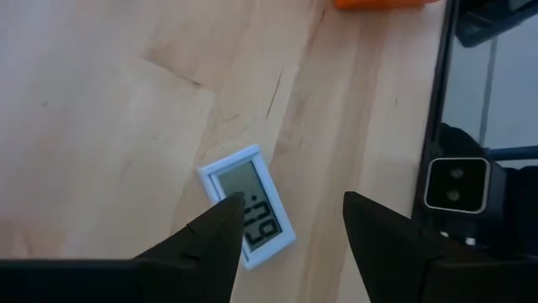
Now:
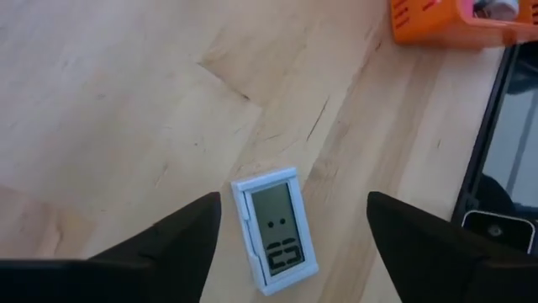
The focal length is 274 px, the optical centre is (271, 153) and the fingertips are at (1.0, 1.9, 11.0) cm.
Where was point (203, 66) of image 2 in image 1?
[147, 58]
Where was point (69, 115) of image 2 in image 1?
[14, 129]
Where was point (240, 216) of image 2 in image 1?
[210, 197]
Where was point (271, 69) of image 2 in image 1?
[218, 53]
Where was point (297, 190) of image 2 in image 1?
[263, 166]
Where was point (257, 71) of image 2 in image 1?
[204, 57]
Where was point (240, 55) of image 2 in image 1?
[183, 44]
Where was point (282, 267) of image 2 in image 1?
[261, 241]
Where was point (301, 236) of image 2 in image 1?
[274, 209]
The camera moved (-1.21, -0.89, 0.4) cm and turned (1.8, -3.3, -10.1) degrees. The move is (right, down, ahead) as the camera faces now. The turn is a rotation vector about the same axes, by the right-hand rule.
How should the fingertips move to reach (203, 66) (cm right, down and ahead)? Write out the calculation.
Match in image 1: (147, 58)
Lens distortion: small, but the parallax is too slight for a reliable depth
Depth ≈ 14.9 cm
Right of the camera = (x − centre x) × depth / focal length = (203 − 271) × 14.9 / 274 = -3.7 cm
Down from the camera = (y − centre y) × depth / focal length = (66 − 153) × 14.9 / 274 = -4.7 cm
From the fingertips = (right, down, depth) − fingertips = (-3.7, -4.7, 14.9) − (1.0, 1.9, 11.0) = (-4.7, -6.6, 3.9) cm
Between the fingers? no
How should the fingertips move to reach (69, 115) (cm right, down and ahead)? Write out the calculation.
Match in image 1: (14, 129)
Lens distortion: small
Corrected for the turn = (14, 129) rotated by (-1.8, 3.3, 10.1) degrees = (50, 98)
Shift in x = 50 − 69 = -19 px
Pixels from centre = 50 − 271 = -221 px
Depth = (focal length × move right − pixels from centre × move ahead) / shift = (274 × (-1.21) − (-221) × 0.4) / (-19) = (-331.54 − (-88.4)) / (-19) = -243.14 / (-19) = 12.8 cm
Right of the camera ≈ -9.6 cm
Down from the camera ≈ -1.8 cm
From the fingertips = (right, down, depth) − fingertips = (-9.6, -1.8, 12.8) − (1.0, 1.9, 11.0) = (-10.6, -3.7, 1.8) cm
Between the fingers? no
